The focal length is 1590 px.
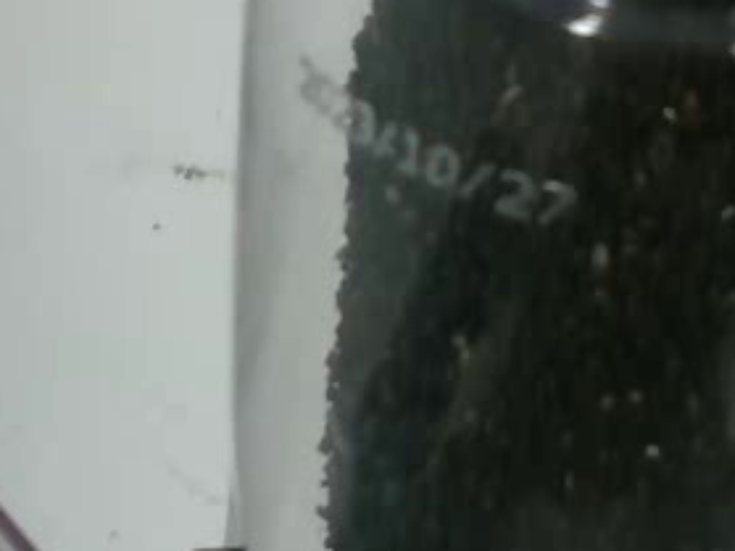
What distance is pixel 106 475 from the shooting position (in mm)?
624

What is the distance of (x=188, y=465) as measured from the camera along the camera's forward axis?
57.6 centimetres

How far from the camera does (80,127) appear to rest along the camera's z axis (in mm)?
595

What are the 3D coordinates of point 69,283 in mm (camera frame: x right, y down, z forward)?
(-117, 3, 623)

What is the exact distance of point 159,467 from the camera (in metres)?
0.59

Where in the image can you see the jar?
[591,338]

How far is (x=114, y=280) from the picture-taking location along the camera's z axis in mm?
595

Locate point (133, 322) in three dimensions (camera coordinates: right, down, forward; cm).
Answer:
(-8.7, 1.8, 58.9)

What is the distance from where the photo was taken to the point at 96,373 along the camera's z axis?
61.8 cm

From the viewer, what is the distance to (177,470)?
22.89 inches

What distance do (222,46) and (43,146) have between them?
0.13m

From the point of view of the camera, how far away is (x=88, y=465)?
2.082ft
